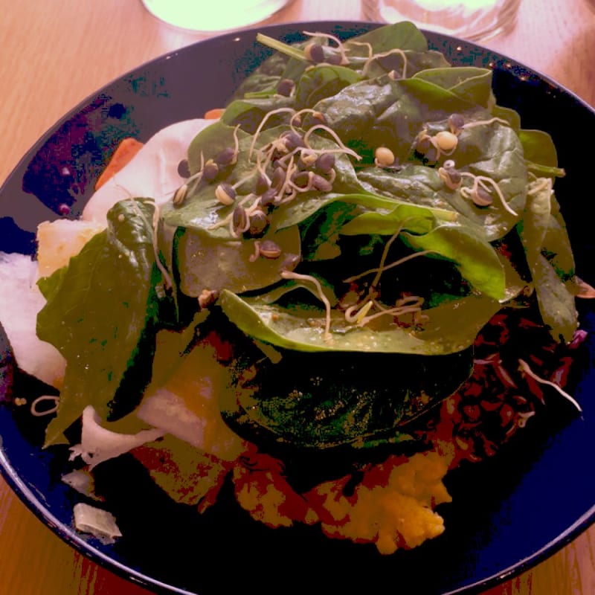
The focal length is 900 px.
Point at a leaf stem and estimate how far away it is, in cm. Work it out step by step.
Pixel: (281, 47)
Opposite edges: (256, 36), (307, 59)
Size in the image = sqrt((307 - 256)^2 + (59 - 36)^2) = 56 px
Real size ≈ 2.5 cm
Distance = focal length * real size / size in the image = 900 * 2.5 / 56 = 40.2 cm
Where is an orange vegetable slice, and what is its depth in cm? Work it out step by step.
Pixel: (119, 159)
Opposite edges: (95, 189), (136, 140)
Size in the image = sqrt((136 - 95)^2 + (189 - 140)^2) = 64 px
Real size ≈ 2.9 cm
Distance = focal length * real size / size in the image = 900 * 2.9 / 64 = 40.8 cm
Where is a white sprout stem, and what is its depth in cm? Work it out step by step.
Pixel: (390, 265)
Opposite edges: (343, 281), (434, 250)
Size in the image = sqrt((434 - 343)^2 + (281 - 250)^2) = 96 px
Real size ≈ 3.3 cm
Distance = focal length * real size / size in the image = 900 * 3.3 / 96 = 30.9 cm
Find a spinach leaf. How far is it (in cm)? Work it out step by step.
Pixel: (365, 339)
Opposite edges: (229, 319), (479, 330)
Size in the image = sqrt((479 - 229)^2 + (330 - 319)^2) = 250 px
Real size ≈ 8.4 cm
Distance = focal length * real size / size in the image = 900 * 8.4 / 250 = 30.2 cm
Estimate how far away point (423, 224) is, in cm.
31.3
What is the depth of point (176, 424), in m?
0.324
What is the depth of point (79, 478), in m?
0.330
